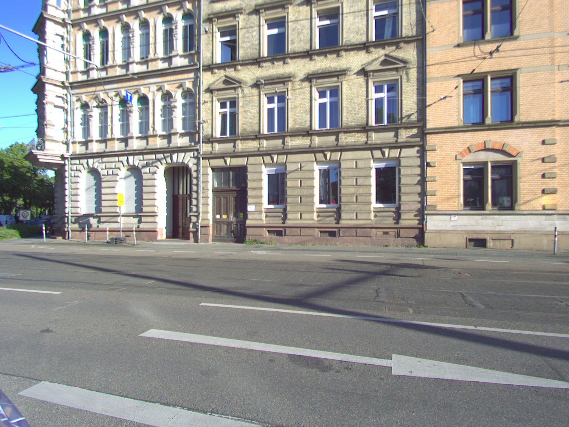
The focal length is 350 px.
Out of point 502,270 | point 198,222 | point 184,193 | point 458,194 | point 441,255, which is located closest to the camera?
point 502,270

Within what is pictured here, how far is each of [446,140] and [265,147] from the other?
8.16 m

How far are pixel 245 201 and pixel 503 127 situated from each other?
11760 mm

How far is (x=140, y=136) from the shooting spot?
20.0m

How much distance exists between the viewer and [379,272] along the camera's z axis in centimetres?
931

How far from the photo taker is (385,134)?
16264 millimetres

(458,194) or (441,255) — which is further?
(458,194)

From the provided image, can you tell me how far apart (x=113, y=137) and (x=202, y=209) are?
23.4 feet

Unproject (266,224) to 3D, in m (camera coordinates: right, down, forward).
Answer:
(-0.90, 0.54, 17.56)

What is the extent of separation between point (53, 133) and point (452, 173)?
863 inches

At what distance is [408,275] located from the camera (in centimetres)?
891

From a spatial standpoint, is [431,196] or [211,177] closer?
[431,196]

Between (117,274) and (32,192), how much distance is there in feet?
229

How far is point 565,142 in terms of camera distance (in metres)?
14.4

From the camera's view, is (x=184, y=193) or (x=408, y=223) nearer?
(x=408, y=223)

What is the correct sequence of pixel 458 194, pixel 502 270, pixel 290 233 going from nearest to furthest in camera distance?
pixel 502 270
pixel 458 194
pixel 290 233

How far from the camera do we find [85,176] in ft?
68.6

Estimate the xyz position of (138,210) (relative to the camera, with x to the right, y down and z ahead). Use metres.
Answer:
(-8.36, -0.15, 19.95)

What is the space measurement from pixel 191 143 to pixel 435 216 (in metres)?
12.6

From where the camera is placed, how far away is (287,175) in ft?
56.8

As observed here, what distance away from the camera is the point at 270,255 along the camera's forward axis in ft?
45.4

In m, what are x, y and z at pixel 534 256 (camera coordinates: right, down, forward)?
(9.05, 1.50, 13.26)

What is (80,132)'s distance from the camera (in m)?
21.3
